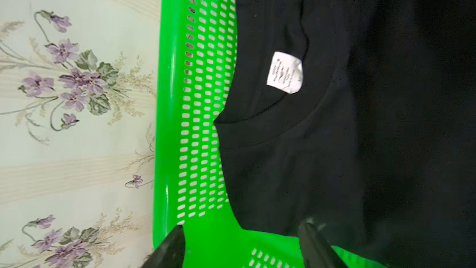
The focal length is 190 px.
- gripper opening for the white label: 3.1 centimetres.
- the black t-shirt depth (from camera): 13.7 centimetres.
- distance from camera to the green basket: 18.8 centimetres.
- the white label camera depth: 17.2 centimetres.
